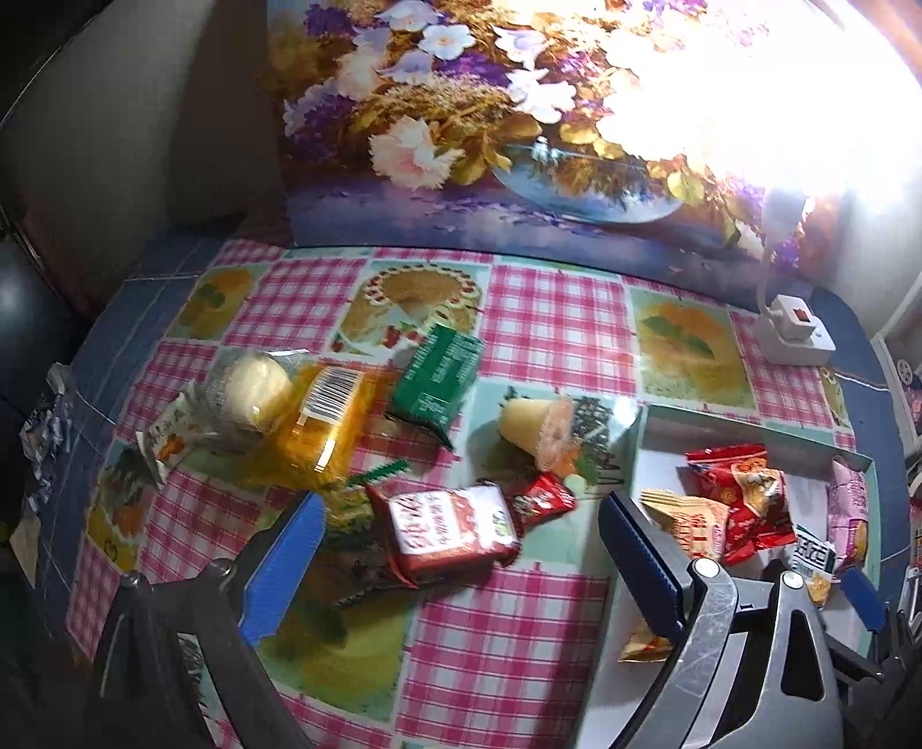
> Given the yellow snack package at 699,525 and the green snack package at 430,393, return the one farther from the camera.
The green snack package.
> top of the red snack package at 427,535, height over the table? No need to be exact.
Approx. 5 cm.
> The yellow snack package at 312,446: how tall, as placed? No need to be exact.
Approx. 5 cm.
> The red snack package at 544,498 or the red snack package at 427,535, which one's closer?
The red snack package at 427,535.
